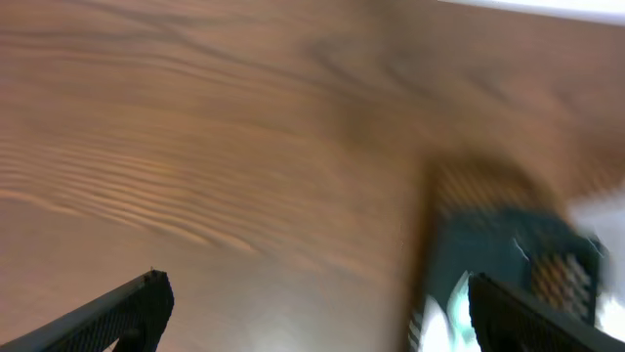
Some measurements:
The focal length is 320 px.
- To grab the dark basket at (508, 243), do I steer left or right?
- right
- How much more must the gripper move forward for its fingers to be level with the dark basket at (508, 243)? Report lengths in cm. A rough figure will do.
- 19 cm
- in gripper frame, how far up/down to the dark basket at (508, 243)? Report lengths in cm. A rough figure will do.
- 14 cm down
